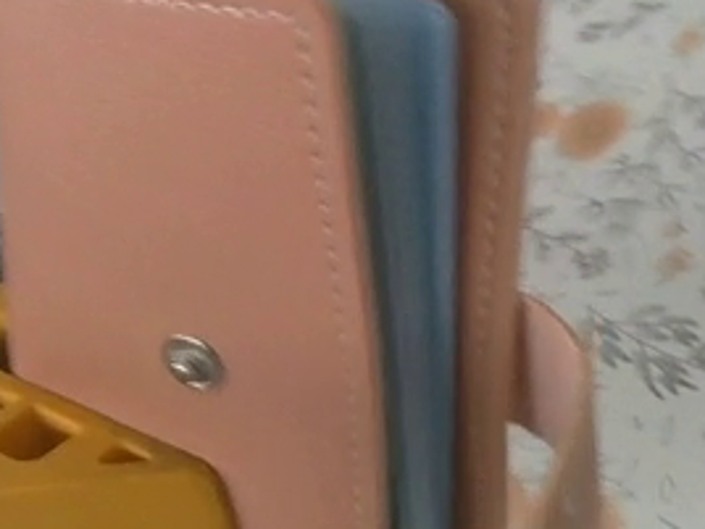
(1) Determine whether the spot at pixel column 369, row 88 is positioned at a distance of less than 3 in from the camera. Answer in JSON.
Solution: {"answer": false}
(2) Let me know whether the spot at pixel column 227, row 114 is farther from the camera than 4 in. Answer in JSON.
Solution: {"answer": true}
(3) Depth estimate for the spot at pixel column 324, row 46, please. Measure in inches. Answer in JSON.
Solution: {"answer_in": 4.3}
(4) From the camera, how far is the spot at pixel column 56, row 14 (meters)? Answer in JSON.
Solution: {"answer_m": 0.130}
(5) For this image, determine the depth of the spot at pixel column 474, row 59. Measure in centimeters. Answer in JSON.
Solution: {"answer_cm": 12.2}
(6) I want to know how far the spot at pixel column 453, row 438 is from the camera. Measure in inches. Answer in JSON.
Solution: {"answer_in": 5.5}
